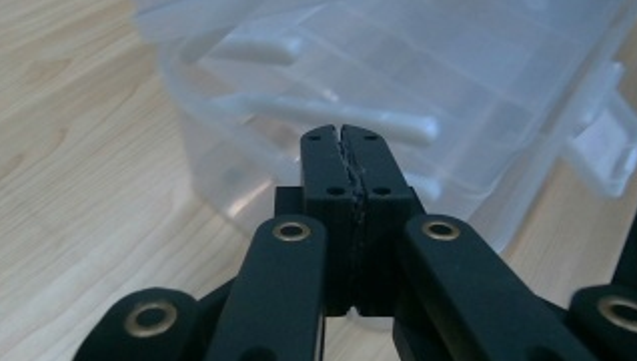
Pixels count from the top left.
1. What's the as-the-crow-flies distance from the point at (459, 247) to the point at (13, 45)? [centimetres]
Estimated: 41.0cm.
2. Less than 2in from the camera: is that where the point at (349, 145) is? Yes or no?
no
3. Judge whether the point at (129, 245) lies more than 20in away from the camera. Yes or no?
no
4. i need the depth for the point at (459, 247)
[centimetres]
Looks like 7.5cm.
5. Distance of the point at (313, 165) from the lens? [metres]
Roughly 0.103m.
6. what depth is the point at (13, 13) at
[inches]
It's 14.7in away.
